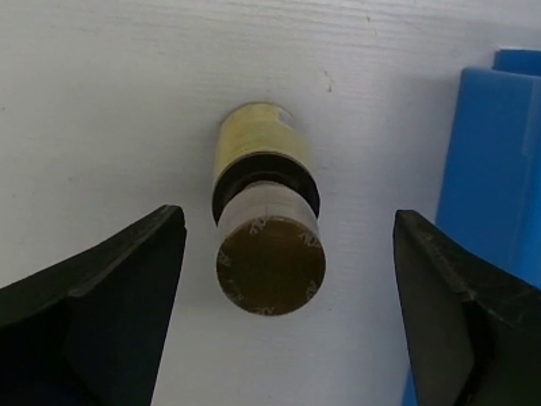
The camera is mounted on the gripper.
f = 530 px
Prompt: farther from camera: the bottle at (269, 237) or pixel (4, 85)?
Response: It's pixel (4, 85).

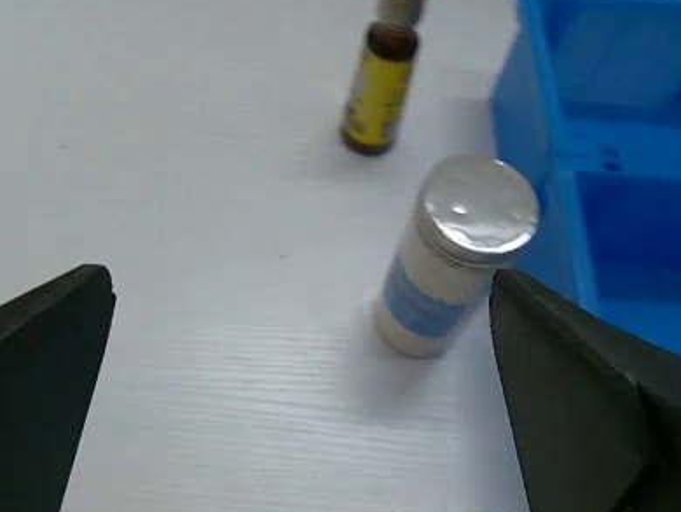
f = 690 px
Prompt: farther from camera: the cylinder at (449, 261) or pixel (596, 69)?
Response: It's pixel (596, 69).

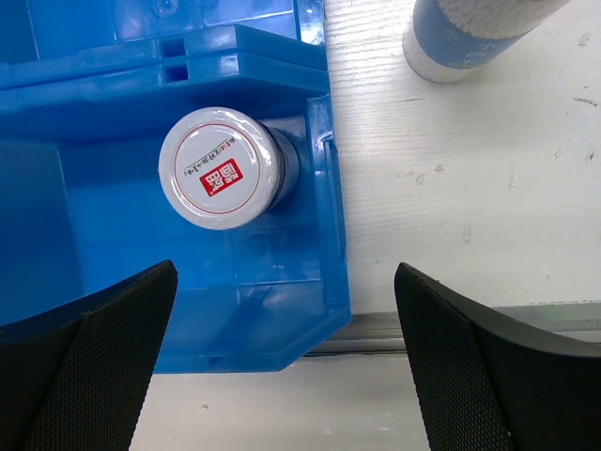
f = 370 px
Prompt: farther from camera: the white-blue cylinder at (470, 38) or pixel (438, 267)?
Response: It's pixel (438, 267).

